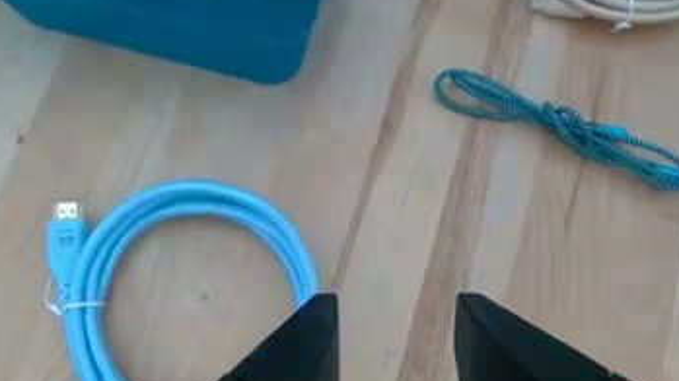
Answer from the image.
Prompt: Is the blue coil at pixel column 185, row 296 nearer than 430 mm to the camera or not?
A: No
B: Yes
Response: B

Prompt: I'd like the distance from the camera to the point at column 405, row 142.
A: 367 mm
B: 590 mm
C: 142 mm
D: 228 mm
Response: A

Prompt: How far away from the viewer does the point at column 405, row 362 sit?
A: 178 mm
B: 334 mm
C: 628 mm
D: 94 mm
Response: B

